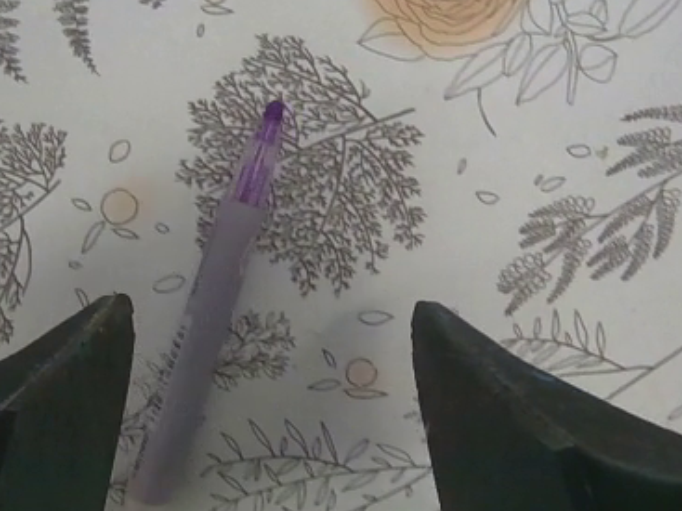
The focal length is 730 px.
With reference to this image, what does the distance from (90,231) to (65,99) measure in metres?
0.033

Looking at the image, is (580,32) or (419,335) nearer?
(419,335)

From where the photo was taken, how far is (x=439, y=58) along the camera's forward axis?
177 millimetres

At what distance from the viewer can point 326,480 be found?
0.183m

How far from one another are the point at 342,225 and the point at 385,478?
0.208ft

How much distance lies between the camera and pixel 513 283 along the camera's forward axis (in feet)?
0.597

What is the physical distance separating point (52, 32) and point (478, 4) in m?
0.104

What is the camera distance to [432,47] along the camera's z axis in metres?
0.177

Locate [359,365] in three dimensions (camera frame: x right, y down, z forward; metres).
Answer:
(0.004, 0.027, 0.182)

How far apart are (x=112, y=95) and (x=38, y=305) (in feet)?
0.182

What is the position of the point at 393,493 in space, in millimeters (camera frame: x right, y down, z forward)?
(13, 59, 184)

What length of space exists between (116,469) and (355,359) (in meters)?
0.066

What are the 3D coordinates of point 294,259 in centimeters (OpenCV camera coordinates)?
(-1.2, 0.1, 17.9)

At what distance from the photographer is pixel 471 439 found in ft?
0.353

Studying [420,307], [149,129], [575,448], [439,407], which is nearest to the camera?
[575,448]

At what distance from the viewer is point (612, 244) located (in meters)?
0.183

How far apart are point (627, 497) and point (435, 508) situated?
13.0cm

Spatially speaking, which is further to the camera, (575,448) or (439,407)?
(439,407)

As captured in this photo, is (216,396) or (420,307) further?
(216,396)

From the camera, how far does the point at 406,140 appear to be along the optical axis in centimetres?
17.8

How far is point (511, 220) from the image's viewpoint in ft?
0.593

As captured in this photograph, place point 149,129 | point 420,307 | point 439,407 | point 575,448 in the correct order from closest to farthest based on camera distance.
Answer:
point 575,448 → point 439,407 → point 420,307 → point 149,129

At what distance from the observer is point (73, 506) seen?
107 mm
